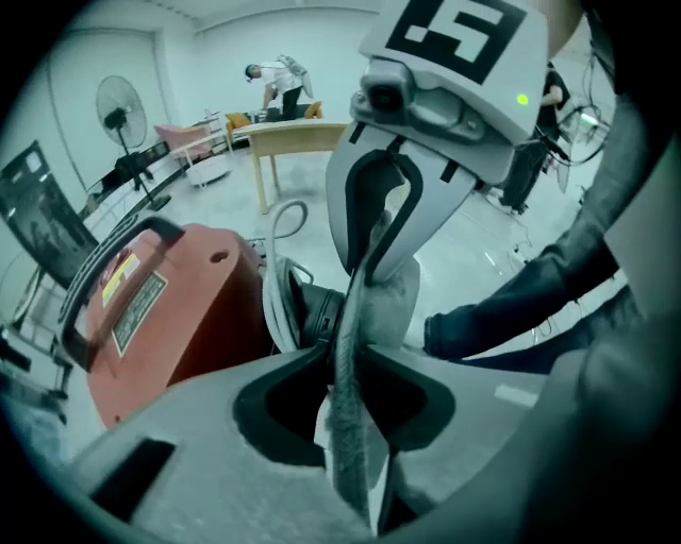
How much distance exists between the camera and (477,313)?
1.074 feet

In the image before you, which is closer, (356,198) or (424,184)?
(424,184)

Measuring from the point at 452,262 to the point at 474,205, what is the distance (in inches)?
36.67

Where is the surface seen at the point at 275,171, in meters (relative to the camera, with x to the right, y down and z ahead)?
(-0.499, -0.732, 1.063)

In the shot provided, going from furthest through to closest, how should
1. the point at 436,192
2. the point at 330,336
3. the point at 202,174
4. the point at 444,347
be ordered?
the point at 202,174, the point at 444,347, the point at 330,336, the point at 436,192

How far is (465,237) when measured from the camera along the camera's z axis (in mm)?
832

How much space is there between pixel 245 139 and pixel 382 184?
3499 mm

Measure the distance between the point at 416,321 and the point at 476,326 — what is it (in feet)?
0.579

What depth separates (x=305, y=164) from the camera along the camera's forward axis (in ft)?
4.813

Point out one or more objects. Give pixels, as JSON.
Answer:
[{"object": "person", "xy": [279, 80]}, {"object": "standing fan", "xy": [123, 107]}, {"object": "grey fabric dust bag", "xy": [348, 371]}]

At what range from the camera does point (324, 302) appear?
0.119 meters

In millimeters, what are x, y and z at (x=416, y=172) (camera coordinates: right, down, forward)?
(47, -59, 86)

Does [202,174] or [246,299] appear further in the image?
[202,174]

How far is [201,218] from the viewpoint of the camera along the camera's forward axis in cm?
88.0

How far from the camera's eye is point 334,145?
25.33 inches

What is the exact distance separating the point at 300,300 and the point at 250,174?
5.764ft

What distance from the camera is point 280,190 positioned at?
1.082 metres

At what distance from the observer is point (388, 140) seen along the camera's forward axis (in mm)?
86
